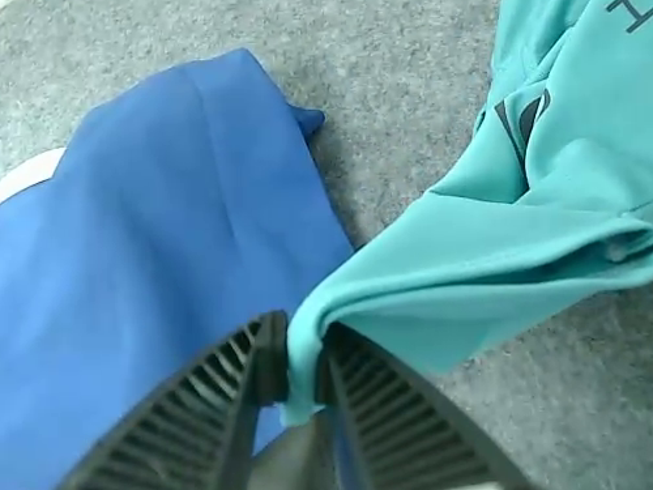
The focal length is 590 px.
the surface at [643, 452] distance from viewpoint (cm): 24.6
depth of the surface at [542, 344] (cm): 27.1
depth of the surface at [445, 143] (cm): 31.6
